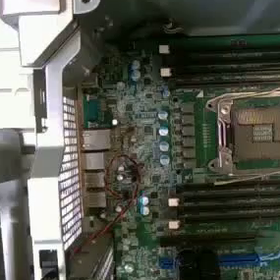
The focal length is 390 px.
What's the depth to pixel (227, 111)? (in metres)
0.350 metres
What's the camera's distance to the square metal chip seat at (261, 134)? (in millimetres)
351 millimetres
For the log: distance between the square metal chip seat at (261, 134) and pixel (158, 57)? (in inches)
4.7 inches
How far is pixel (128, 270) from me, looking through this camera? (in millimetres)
363 millimetres
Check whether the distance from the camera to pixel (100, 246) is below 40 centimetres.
yes
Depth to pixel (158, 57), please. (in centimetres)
35.8 centimetres
